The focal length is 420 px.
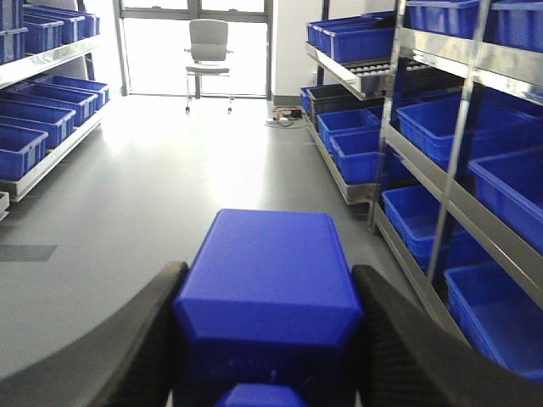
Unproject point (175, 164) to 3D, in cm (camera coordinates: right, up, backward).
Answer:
(-68.2, 18.4, -297.3)

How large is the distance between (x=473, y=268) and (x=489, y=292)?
87mm

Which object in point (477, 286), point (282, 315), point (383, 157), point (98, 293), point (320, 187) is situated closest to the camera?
point (282, 315)

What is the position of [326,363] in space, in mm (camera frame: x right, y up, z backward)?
(12, -37, -90)

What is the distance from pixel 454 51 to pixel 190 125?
2.90 m

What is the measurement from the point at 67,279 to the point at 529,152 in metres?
1.71

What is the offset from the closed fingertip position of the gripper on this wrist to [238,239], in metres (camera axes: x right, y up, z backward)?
(-0.010, 0.016, -0.001)

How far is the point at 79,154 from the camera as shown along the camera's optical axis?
3093 millimetres

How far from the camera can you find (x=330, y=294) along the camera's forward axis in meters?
0.10

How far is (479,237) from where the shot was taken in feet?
3.82

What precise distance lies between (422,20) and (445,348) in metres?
1.70

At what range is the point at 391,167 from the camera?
2.02 m

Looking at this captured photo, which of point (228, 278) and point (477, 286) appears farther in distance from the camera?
point (477, 286)

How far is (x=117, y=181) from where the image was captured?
2.67 m

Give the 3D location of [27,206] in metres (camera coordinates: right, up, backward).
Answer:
(-1.344, -0.085, -2.337)

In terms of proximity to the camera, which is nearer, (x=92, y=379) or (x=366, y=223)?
(x=92, y=379)

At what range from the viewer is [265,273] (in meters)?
0.10

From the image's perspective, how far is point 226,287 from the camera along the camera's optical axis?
9.7cm

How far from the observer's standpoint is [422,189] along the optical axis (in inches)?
75.21

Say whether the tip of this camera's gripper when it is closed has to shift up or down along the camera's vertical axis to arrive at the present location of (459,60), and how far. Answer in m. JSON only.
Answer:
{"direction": "up", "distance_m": 0.426}

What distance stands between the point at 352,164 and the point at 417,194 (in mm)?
368

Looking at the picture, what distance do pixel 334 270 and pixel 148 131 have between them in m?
3.79

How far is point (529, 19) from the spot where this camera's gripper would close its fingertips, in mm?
1116

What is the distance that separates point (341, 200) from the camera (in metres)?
2.48

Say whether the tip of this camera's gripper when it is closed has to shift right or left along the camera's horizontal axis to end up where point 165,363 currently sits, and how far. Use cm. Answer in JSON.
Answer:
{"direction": "left", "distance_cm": 2.4}

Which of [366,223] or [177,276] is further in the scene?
[366,223]

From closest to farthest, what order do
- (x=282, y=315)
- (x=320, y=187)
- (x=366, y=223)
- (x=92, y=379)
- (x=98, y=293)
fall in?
(x=92, y=379)
(x=282, y=315)
(x=98, y=293)
(x=366, y=223)
(x=320, y=187)
